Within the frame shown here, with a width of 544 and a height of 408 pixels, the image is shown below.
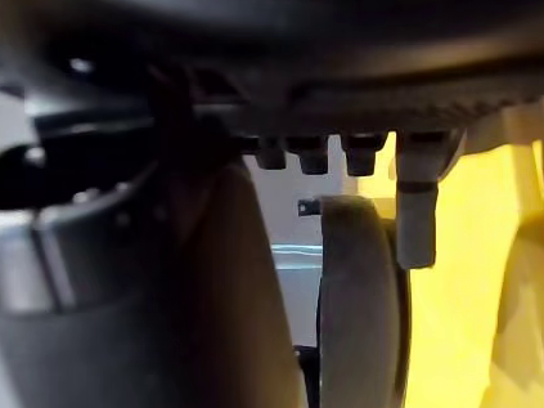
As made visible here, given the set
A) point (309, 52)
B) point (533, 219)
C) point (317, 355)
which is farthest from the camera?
point (317, 355)

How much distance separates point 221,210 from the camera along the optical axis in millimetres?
60

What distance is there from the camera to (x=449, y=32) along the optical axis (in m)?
0.041

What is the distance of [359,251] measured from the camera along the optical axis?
0.167 m

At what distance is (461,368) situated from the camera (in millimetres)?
131

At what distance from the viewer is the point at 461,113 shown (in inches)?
2.13

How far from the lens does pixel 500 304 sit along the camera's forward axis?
0.103 metres

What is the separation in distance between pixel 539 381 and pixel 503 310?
1.9cm

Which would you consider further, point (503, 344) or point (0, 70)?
point (503, 344)

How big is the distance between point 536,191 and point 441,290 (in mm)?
73

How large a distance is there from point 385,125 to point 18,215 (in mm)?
53

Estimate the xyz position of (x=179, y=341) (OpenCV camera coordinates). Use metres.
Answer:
(-0.013, 0.019, 0.055)

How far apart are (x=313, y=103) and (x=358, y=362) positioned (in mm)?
109

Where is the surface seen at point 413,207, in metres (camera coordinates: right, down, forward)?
(0.039, 0.001, 0.104)

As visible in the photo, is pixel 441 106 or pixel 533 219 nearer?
pixel 441 106

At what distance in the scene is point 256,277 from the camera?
6.7 centimetres

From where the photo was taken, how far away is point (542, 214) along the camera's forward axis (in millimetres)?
90

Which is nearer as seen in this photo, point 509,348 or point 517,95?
point 517,95

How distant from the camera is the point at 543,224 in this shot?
9.0 centimetres

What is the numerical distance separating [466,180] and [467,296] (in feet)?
0.129

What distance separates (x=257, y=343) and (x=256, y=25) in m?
0.049

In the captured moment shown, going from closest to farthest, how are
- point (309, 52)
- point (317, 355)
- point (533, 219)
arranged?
point (309, 52) < point (533, 219) < point (317, 355)

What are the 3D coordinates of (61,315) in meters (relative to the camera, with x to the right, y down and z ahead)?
(-0.026, 0.014, 0.051)
